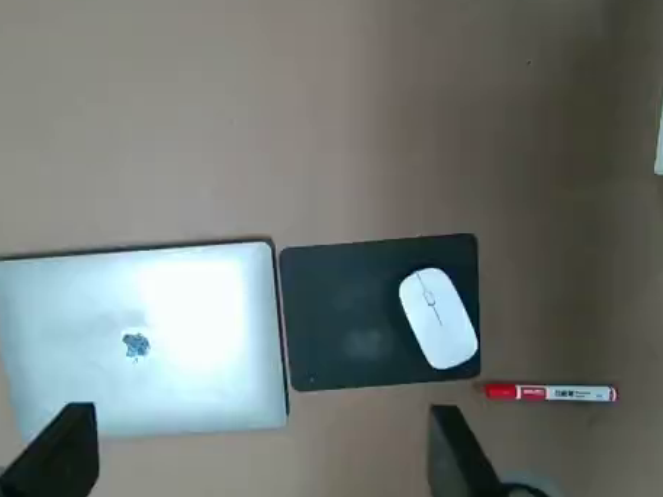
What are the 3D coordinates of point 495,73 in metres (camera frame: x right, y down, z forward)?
(0.162, -0.175, 0.564)

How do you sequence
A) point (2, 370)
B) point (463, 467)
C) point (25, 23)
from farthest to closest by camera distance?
point (2, 370) → point (25, 23) → point (463, 467)

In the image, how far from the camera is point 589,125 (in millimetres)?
579

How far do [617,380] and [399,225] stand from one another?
301 mm

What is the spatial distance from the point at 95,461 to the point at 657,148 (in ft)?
2.017

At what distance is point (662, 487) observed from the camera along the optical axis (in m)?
0.674

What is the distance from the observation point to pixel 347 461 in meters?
0.650

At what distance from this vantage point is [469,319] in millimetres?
596

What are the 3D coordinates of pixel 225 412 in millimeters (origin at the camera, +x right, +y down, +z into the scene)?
(-118, 181, 621)

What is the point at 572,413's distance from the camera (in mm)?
648

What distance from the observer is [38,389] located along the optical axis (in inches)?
23.85

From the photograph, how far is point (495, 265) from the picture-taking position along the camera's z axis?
1.991 ft

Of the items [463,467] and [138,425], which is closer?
[463,467]

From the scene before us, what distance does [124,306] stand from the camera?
0.588 metres

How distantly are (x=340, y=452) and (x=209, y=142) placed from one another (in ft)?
1.228

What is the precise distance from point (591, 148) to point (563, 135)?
0.032 metres

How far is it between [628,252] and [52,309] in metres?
0.614

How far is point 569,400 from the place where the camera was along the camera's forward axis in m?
0.643

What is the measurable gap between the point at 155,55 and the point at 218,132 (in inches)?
3.82

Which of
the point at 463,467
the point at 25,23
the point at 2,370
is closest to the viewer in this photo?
the point at 463,467

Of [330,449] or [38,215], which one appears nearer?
[38,215]

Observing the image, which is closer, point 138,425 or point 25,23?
point 25,23

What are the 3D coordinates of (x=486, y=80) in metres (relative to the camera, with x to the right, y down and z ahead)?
(0.154, -0.168, 0.565)
